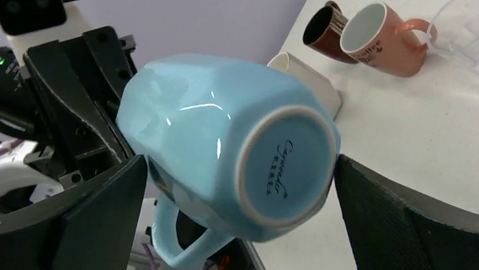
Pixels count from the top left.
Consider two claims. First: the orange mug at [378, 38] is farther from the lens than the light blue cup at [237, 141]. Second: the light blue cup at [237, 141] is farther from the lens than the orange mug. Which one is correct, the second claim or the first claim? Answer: The first claim
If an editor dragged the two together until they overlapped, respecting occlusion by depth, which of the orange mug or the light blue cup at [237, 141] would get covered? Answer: The orange mug
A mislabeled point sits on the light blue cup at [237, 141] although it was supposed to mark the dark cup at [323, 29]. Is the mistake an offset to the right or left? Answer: Left
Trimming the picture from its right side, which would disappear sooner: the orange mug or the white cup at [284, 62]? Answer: The orange mug
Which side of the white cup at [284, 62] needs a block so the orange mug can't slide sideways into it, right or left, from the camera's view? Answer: Right
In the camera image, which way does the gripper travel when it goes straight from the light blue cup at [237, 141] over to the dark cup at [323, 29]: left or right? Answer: Right
